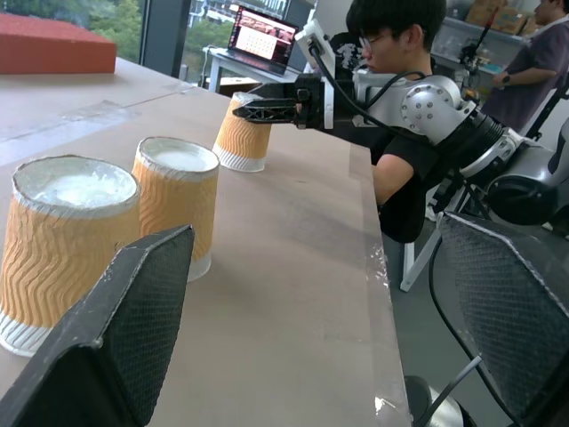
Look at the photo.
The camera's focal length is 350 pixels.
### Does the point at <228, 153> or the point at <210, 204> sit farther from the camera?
point at <228, 153>

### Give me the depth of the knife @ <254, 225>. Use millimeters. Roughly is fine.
not in frame

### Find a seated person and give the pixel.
<391, 53>

